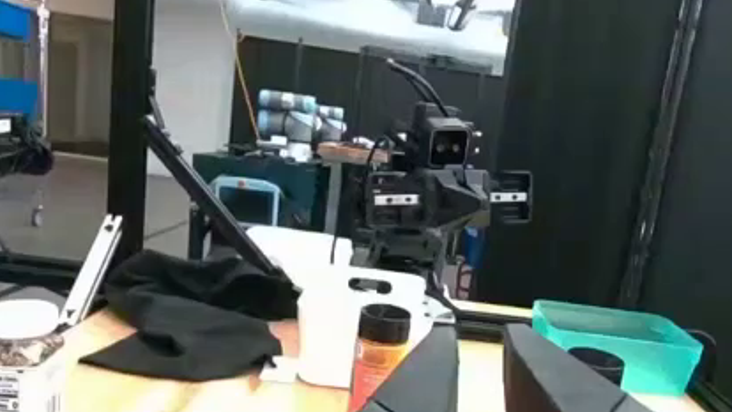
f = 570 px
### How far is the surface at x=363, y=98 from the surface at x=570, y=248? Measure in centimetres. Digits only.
282.7

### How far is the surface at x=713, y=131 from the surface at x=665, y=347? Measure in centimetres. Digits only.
92.6

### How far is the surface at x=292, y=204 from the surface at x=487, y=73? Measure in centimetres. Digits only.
179.1

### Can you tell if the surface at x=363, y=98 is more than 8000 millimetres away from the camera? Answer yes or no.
no

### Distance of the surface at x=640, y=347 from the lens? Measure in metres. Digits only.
0.617

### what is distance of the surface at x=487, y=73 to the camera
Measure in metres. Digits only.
4.008

